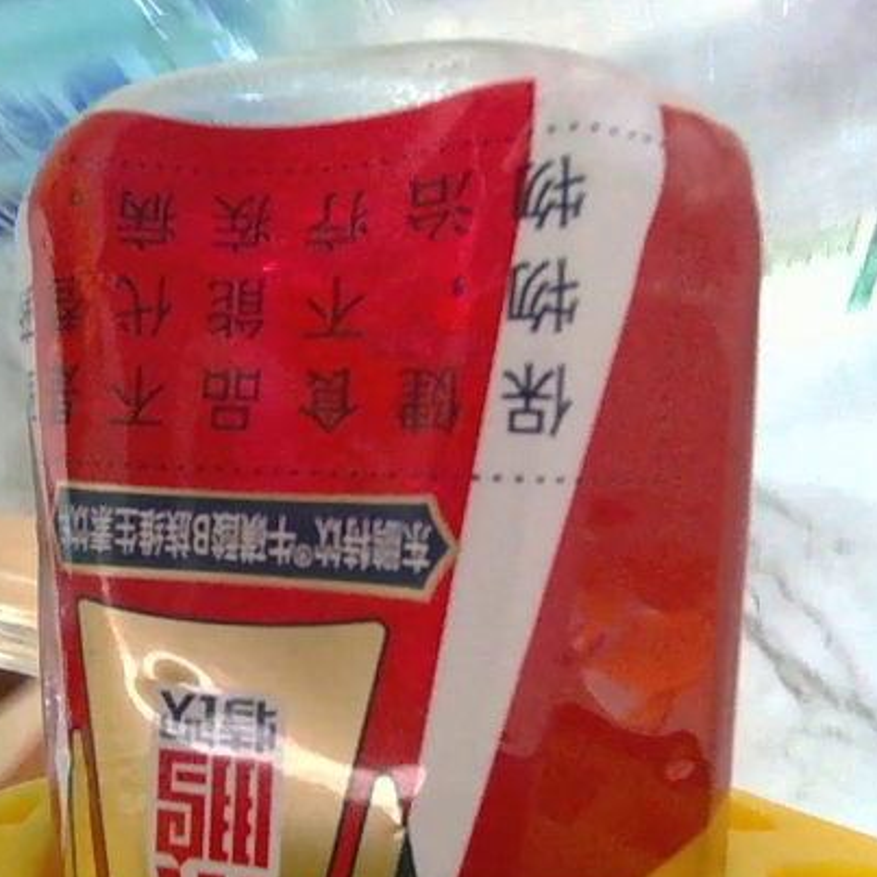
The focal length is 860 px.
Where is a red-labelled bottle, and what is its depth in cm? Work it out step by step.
Position in the image: (388, 464)
Edges: (40, 524), (747, 524)
Size in the image = 747 - 40 = 707 px
True size ~ 4.7 cm
Depth = focal length * true size / size in the image = 860 * 4.7 / 707 = 5.7 cm
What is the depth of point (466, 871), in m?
0.052
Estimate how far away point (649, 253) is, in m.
0.051
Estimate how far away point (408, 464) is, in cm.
5.2
